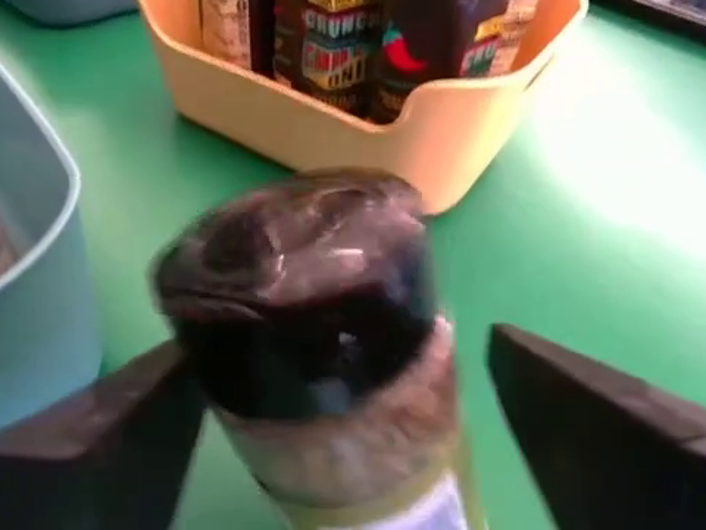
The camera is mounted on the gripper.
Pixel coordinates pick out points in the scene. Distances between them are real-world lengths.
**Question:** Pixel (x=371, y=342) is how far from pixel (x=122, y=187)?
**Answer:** about 21.1 centimeters

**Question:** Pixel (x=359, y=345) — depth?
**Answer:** about 7.5 centimeters

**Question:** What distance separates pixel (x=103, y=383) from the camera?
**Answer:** about 6.8 centimeters

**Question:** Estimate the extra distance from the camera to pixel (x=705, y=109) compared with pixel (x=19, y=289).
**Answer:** about 25.3 centimeters

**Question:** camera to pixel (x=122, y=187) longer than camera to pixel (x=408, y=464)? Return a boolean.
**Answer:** true

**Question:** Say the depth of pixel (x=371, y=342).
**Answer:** about 7.5 centimeters

